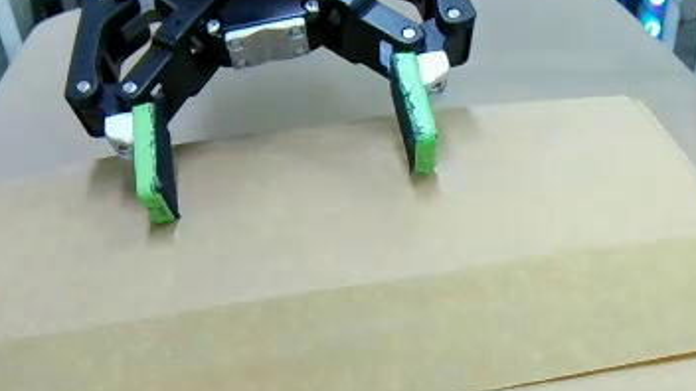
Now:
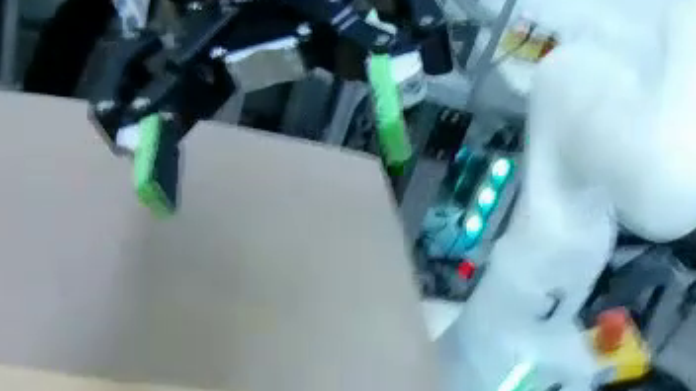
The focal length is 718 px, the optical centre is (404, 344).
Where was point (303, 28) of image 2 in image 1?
moved
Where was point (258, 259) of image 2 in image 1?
[487, 50]
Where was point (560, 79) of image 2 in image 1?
out of view
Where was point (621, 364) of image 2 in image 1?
out of view
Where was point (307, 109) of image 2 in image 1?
out of view
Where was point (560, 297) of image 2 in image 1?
out of view
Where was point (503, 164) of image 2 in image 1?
out of view
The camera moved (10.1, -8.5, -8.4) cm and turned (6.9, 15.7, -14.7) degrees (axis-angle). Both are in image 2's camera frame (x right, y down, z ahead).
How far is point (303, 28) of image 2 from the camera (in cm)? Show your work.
Same point in image 1: it moved, so can't triangulate
Depth by eye ~ 28.4 cm
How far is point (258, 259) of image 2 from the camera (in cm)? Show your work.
Same point in image 1: (487, 50)
Lens distortion: too large to triangulate
Depth by eye ~ 65.3 cm
